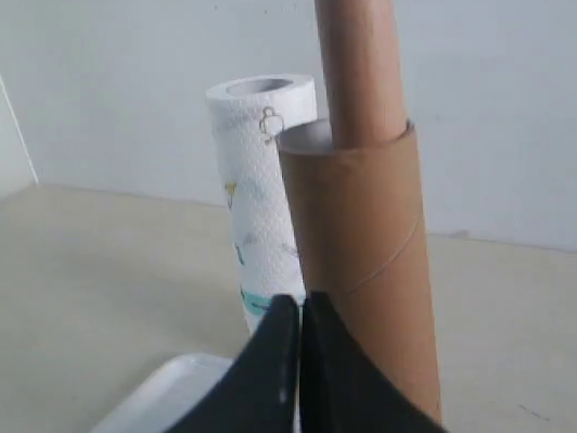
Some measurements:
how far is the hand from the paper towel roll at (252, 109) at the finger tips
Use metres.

About 0.284 metres.

